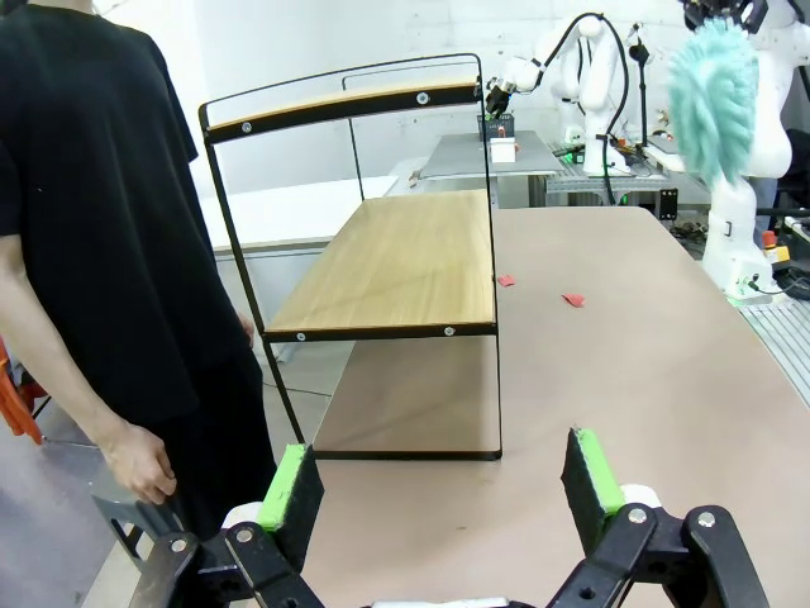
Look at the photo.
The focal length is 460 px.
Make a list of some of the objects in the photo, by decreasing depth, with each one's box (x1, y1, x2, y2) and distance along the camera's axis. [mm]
- white small box: [490, 137, 516, 163]; 1939 mm
- gray plastic stool: [91, 465, 182, 569]; 972 mm

